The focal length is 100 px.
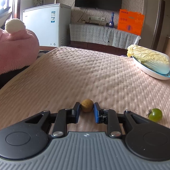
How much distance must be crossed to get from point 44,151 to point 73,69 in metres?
0.243

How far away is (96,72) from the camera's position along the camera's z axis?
0.272 metres

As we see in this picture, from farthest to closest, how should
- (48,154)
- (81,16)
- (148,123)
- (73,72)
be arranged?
(81,16) → (73,72) → (148,123) → (48,154)

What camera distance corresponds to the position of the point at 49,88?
0.203 metres

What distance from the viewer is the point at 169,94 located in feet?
0.726

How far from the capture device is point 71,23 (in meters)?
1.436

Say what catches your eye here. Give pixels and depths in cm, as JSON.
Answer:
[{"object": "small brown fruit", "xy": [87, 107], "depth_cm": 15.2}, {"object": "table", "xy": [74, 73], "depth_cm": 25.9}, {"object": "green tomato", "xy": [155, 115], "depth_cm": 14.2}, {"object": "pink plush toy", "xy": [7, 52], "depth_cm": 17.2}]

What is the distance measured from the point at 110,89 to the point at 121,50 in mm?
1534

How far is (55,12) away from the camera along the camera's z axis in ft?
3.779

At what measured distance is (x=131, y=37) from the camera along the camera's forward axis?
1.313 metres

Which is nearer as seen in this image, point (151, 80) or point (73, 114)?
point (73, 114)

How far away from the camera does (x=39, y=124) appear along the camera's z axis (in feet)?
0.228

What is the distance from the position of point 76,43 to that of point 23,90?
164.0cm

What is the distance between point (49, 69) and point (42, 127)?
0.714 feet

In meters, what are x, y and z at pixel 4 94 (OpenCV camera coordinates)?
(-0.185, 0.023, 0.168)

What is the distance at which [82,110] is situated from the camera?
6.17 inches

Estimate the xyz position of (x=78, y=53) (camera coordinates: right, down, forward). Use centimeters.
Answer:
(-2.7, -12.8, 38.1)
